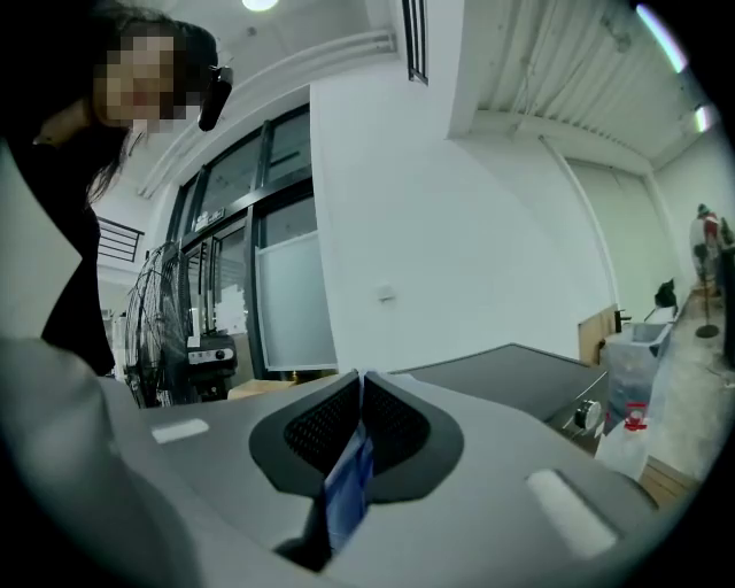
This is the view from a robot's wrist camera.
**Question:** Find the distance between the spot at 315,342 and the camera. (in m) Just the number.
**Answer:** 1.44

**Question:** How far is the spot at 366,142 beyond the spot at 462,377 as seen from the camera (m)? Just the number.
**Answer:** 0.70

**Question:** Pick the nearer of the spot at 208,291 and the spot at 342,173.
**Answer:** spot at 342,173

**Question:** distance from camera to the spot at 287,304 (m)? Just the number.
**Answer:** 1.53

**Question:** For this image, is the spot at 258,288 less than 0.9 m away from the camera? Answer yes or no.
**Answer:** no

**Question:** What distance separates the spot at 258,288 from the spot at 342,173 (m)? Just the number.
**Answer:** 1.34

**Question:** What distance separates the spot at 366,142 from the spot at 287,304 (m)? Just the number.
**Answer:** 1.58

